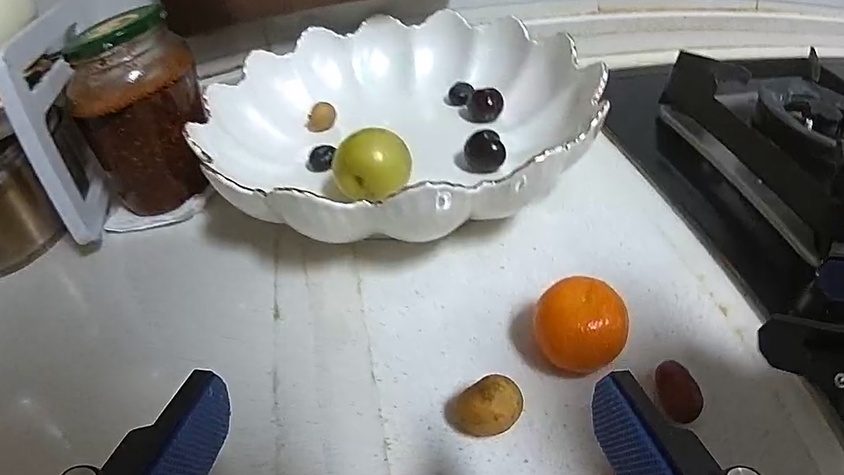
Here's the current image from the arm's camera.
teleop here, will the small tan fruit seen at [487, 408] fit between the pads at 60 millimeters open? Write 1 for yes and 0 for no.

1

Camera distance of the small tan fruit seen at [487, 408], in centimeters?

19.7 centimeters.

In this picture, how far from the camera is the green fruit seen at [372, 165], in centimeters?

29.8 centimeters from the camera.

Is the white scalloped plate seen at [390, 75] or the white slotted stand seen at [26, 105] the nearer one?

Looks like the white slotted stand.

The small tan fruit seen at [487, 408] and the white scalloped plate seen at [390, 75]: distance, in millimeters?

roughly 331 millimeters

